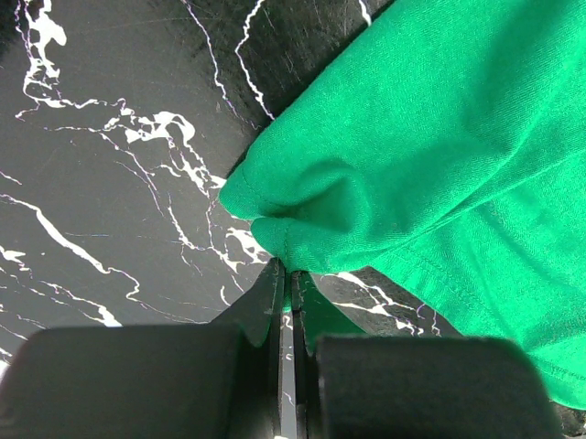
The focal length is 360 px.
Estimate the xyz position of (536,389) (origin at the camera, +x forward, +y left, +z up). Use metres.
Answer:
(0.030, -0.021, -0.014)

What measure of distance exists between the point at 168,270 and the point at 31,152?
0.087m

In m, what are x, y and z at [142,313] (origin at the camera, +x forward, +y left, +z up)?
(0.224, 0.096, -0.057)

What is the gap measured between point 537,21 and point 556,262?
0.115 metres

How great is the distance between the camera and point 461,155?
0.145 meters

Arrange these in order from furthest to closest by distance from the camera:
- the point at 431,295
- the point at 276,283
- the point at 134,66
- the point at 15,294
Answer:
the point at 15,294, the point at 431,295, the point at 134,66, the point at 276,283

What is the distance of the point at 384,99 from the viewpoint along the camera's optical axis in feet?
0.462

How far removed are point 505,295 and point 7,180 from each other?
266 mm

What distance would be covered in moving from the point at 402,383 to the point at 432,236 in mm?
150

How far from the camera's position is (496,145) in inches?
5.57

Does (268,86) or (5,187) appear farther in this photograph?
(5,187)

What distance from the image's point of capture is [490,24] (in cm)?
12.6

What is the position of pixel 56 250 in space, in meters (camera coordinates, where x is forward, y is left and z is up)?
(0.197, 0.133, -0.015)

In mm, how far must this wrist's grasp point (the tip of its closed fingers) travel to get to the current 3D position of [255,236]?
24

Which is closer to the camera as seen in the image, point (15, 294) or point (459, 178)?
point (459, 178)

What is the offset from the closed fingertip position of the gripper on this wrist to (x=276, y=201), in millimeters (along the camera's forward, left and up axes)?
(11, 6, 29)

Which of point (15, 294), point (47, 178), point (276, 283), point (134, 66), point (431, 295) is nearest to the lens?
point (276, 283)

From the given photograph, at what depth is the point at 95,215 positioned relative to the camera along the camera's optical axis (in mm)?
182

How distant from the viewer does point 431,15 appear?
0.405 feet

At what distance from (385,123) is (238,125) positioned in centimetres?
6.1

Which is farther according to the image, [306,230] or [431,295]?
[431,295]

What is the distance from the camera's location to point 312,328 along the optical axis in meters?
0.081

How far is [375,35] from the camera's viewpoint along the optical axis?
0.413ft

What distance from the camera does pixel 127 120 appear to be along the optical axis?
151 mm

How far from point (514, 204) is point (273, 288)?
12.4 centimetres

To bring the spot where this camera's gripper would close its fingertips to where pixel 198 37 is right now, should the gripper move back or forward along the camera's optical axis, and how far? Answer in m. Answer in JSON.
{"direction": "back", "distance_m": 0.018}

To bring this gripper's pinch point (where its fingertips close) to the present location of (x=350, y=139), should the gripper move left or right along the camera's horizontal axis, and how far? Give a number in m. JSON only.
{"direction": "right", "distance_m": 0.025}
